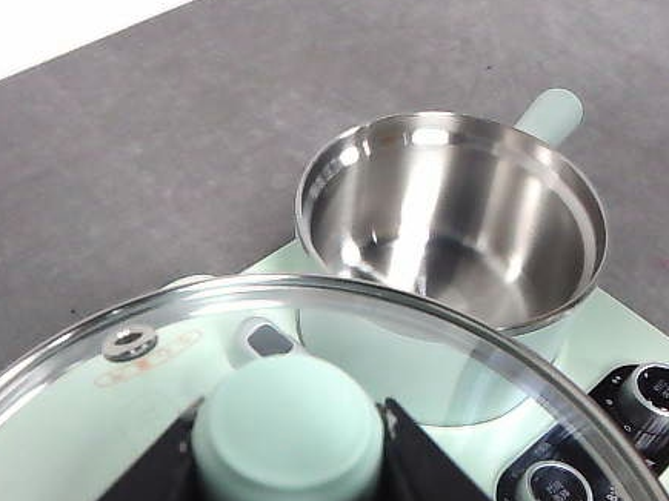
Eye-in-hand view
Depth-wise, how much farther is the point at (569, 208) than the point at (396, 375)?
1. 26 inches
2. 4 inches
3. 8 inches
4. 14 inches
3. 8 inches
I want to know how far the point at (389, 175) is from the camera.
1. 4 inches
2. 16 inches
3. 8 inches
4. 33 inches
2. 16 inches
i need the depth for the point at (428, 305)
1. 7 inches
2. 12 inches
1. 7 inches
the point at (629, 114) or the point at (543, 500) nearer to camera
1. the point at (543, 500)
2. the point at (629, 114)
1. the point at (543, 500)
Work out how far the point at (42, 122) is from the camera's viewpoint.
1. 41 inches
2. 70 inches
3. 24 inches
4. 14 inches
3. 24 inches
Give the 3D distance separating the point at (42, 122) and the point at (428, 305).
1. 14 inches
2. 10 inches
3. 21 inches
3. 21 inches
